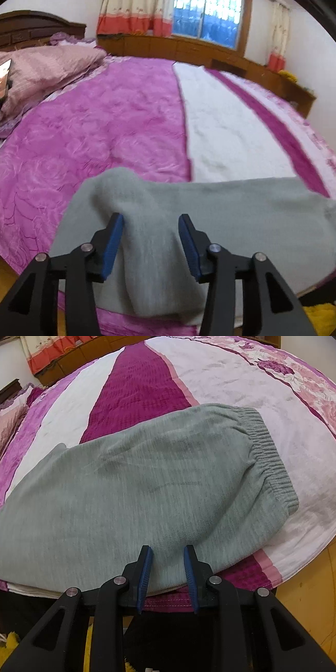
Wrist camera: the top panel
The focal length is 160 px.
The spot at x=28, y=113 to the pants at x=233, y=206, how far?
0.491 m
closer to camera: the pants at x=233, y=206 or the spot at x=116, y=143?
The pants at x=233, y=206
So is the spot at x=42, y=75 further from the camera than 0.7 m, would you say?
No
